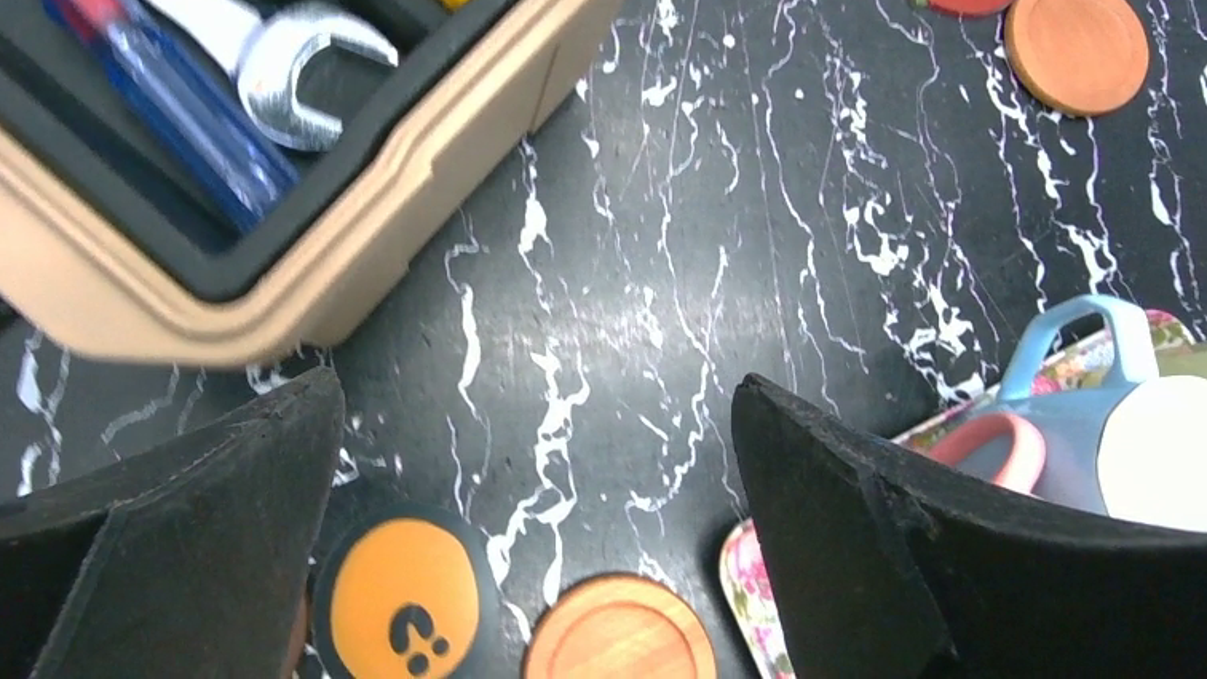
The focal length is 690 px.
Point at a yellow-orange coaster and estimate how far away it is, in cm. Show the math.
Location: (621, 630)
Opposite edges: (538, 626), (701, 626)
Apparent size = 701 − 538 = 163 px
Actual size ≈ 7.7 cm
Distance = focal length × actual size ÷ apparent size = 690 × 7.7 ÷ 163 = 32.6 cm
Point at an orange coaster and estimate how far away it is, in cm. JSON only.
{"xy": [1078, 48], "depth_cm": 40.5}
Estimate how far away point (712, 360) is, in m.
0.351
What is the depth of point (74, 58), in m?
0.205
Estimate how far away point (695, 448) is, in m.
0.342
